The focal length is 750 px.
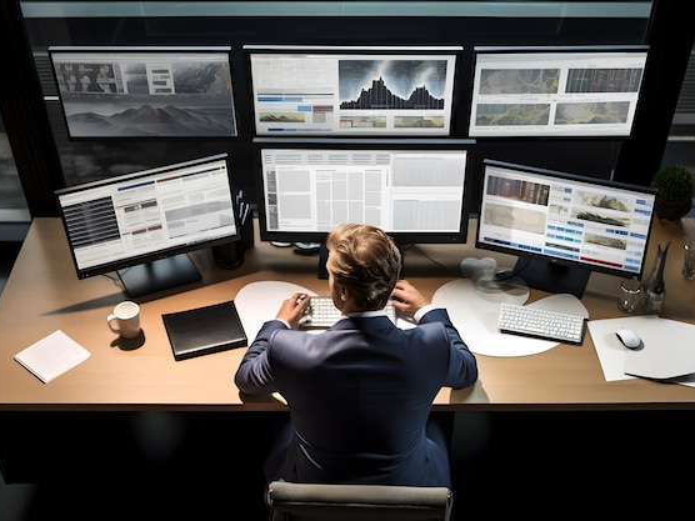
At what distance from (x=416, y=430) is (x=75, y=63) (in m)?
1.85

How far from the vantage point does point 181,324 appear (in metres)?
2.45

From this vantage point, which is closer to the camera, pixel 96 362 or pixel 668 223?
pixel 96 362

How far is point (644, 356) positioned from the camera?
235 cm

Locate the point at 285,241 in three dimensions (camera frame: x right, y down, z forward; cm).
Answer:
(-22, -7, 270)

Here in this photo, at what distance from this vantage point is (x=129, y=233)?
8.29 ft

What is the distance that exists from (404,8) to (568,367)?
10.9 feet

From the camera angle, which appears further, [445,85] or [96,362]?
[445,85]

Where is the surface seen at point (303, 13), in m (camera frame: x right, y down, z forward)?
(-0.29, -1.61, 4.91)

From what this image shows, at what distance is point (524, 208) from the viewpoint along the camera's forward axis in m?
2.55

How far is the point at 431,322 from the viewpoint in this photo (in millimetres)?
2095

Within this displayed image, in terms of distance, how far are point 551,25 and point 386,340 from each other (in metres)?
4.44

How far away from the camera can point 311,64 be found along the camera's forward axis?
2727 millimetres

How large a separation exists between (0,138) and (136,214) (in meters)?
2.29

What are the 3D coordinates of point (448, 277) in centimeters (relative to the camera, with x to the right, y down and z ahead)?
(36, 6, 270)

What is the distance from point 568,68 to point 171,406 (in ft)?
6.06

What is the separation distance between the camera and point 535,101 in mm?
2852

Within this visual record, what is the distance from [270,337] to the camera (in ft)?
6.58

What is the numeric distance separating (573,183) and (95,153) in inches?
118

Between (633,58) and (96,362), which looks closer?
(96,362)

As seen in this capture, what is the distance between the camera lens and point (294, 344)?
187cm
